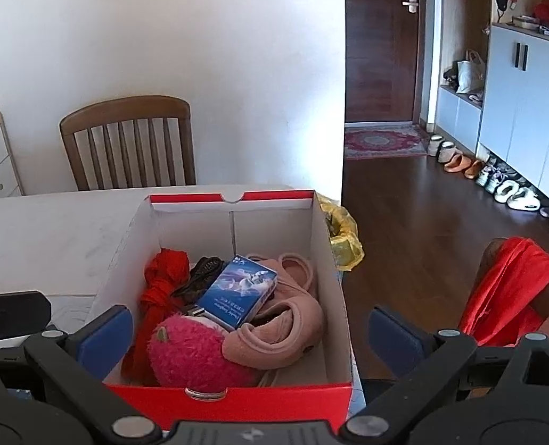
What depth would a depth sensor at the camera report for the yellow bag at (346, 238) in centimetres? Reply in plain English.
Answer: That's 135 centimetres.
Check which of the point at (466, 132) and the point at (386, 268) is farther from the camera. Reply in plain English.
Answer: The point at (466, 132) is farther.
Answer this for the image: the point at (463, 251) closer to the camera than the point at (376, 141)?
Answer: Yes
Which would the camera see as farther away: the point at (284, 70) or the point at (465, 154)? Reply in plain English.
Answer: Probably the point at (465, 154).
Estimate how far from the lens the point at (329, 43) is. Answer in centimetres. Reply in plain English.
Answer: Somewhere near 124 centimetres.
